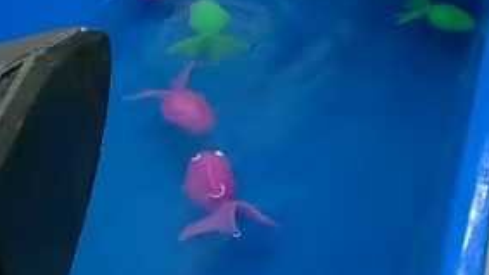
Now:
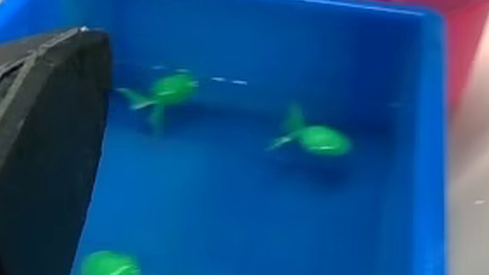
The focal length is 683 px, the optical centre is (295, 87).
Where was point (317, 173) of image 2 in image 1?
[404, 33]
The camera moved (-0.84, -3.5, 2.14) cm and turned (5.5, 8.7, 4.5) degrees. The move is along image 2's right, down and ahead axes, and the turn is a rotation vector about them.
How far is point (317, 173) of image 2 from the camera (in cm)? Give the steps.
Match in image 1: (404, 33)
Lens distortion: small
With the camera's turn undone = (404, 33) rotated by (-5.5, -8.7, -4.5) degrees = (297, 95)
Shift in y = 95 - 173 = -78 px
Pixels from centre = 95 - 87 = 8 px
Depth = (focal length · move down - pixels from centre · move ahead) / shift = (683 · (-3.5) - 8 · 2.14) / (-78) = (-2390.5 - 17.12) / (-78) = -2407.62 / (-78) = 30.9 cm
